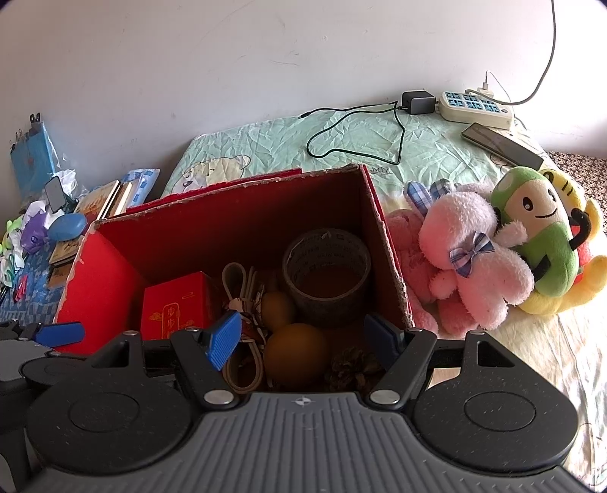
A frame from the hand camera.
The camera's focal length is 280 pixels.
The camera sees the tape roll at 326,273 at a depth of 30.3 cm.
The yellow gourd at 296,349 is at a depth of 21.6 cm.
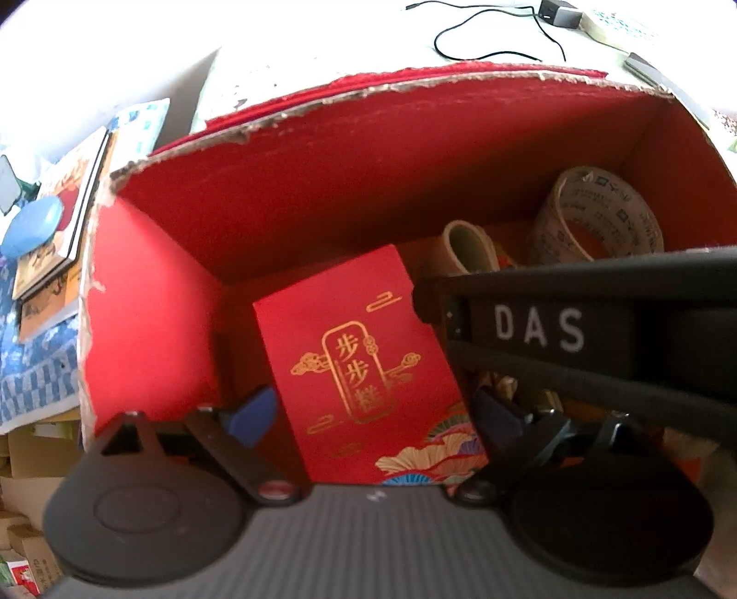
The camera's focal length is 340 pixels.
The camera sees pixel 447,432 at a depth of 14.5 cm.
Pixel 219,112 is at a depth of 29.3 cm.
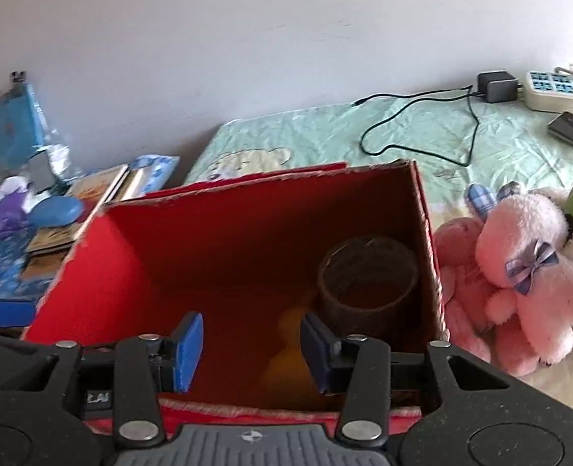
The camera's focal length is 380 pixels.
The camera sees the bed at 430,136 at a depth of 48.1 cm.
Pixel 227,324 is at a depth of 33.6 cm.
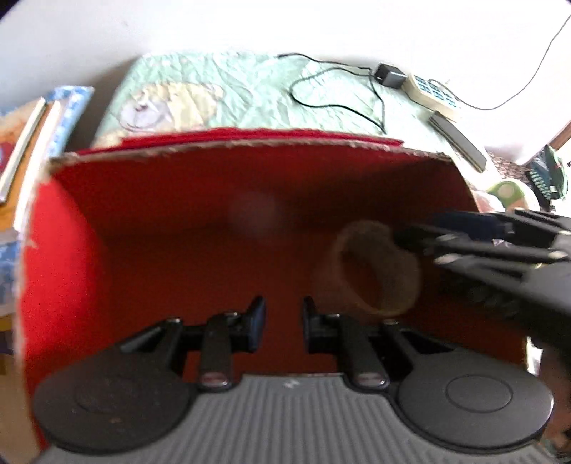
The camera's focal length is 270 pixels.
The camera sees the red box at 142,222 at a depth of 17.9 cm.
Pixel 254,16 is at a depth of 35.9 cm.
